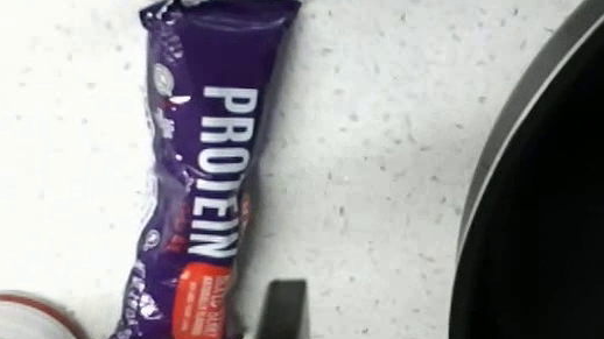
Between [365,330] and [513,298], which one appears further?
[365,330]

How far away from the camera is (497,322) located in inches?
11.52

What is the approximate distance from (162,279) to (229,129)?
2.21 inches

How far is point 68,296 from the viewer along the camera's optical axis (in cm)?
31.7

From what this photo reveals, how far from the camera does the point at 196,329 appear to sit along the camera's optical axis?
0.291 metres

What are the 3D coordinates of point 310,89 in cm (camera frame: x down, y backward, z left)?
(-2.6, -28.3, -0.3)

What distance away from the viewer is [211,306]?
0.942ft

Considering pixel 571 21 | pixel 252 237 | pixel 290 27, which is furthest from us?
pixel 252 237

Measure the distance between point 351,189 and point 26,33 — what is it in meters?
0.116

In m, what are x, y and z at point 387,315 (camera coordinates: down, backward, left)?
(0.055, -0.317, -0.033)

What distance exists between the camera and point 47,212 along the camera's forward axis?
0.994ft

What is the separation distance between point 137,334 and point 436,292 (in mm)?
108

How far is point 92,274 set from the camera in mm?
313

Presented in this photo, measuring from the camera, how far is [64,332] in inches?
12.19

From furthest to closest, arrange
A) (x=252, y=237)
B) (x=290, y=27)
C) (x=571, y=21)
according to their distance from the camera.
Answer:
(x=252, y=237) > (x=290, y=27) > (x=571, y=21)

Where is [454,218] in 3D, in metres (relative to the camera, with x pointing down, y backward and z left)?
(0.018, -0.301, -0.055)

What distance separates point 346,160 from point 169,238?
0.213 feet

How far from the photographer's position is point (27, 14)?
27.6 centimetres

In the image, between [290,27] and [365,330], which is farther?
[365,330]

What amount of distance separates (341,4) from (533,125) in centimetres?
8.0

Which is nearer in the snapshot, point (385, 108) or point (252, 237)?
point (385, 108)

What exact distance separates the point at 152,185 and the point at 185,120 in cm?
4.6

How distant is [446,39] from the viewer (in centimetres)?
27.5
